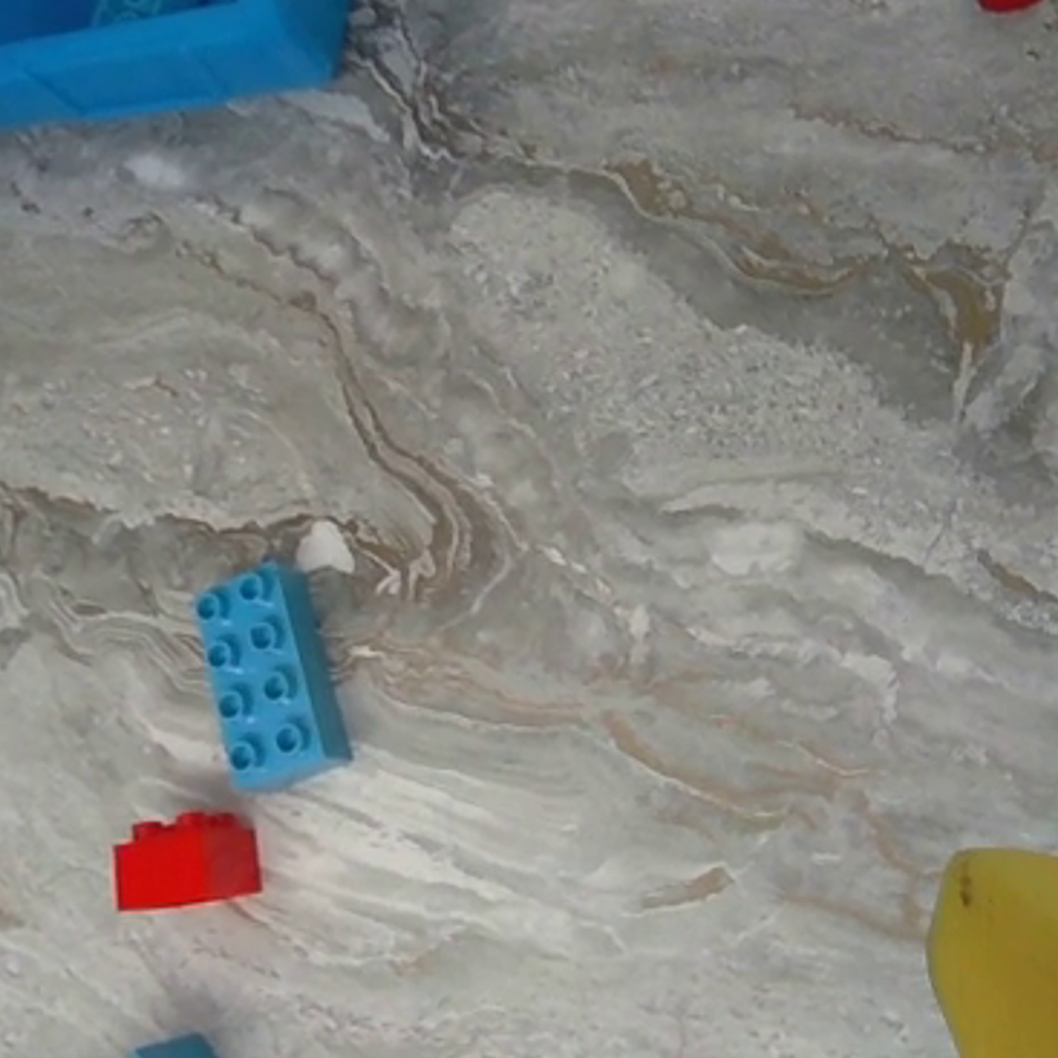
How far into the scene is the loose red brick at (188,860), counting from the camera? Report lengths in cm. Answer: Approximately 32.5 cm
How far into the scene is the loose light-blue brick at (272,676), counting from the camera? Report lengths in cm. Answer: Approximately 33.8 cm
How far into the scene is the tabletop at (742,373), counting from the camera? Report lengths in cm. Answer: Approximately 32.1 cm
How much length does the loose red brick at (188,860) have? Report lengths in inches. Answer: Approximately 1.7 in
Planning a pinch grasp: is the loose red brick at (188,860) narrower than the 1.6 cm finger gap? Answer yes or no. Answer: No
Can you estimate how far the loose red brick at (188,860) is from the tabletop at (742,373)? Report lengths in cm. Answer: Approximately 21.2 cm
